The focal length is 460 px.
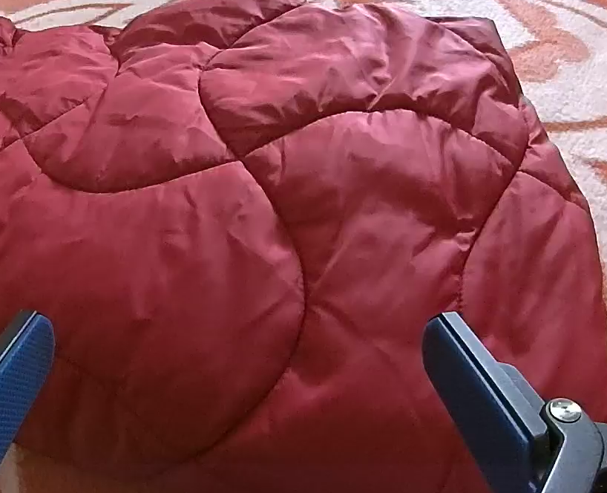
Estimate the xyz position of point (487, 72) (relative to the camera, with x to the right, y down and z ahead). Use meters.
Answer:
(0.114, -0.099, 0.244)

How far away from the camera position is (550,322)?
16.3cm

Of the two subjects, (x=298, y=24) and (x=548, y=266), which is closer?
(x=548, y=266)

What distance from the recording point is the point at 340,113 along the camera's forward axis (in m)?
0.209

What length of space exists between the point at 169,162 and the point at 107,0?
0.477 metres

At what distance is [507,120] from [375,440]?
0.177 meters

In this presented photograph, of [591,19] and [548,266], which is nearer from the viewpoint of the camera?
[548,266]

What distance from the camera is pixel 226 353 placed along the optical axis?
15.1 centimetres

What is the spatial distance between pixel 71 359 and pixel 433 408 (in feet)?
0.419

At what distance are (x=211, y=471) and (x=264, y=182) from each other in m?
0.115

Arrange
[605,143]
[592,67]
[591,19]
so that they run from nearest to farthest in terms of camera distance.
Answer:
[605,143] → [592,67] → [591,19]

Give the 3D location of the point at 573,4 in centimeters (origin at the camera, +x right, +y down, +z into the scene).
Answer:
(37.2, -29.5, 46.4)

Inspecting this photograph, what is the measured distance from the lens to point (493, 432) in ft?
0.260

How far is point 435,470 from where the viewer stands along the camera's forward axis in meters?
0.142

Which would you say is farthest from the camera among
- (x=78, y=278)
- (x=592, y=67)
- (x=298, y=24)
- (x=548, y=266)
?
(x=592, y=67)

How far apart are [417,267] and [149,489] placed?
6.38 inches

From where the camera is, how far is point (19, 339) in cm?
8.6

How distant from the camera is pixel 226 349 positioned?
152 millimetres

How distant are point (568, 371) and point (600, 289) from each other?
0.044 metres

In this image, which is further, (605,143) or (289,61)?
(605,143)

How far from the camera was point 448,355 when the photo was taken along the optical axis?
10.1 centimetres

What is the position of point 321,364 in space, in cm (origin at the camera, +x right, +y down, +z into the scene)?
(0.7, 4.1, 15.3)

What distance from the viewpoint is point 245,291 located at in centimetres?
16.0
